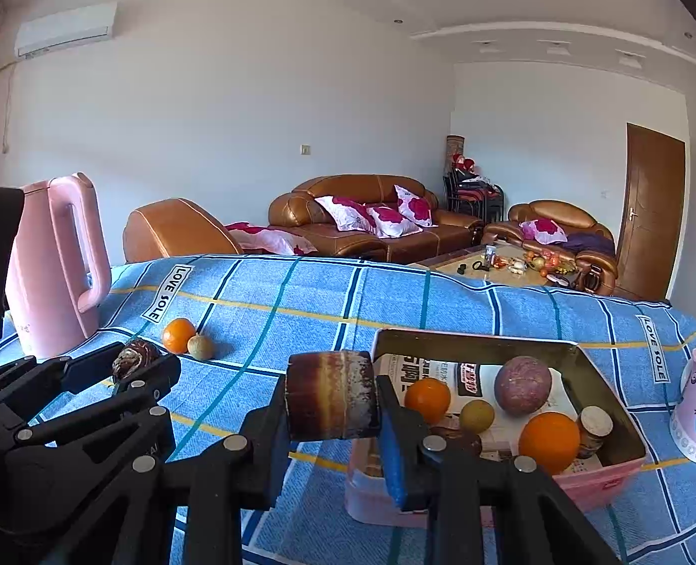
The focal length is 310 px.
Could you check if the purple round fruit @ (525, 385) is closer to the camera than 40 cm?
Yes
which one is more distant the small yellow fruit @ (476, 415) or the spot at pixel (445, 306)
The spot at pixel (445, 306)
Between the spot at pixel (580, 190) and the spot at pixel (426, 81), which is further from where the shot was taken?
The spot at pixel (426, 81)
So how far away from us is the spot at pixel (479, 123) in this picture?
~375.9 cm
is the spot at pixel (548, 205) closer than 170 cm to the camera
No
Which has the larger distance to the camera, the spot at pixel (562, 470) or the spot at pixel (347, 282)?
The spot at pixel (347, 282)
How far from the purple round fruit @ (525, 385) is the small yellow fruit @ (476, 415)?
~4.5 cm
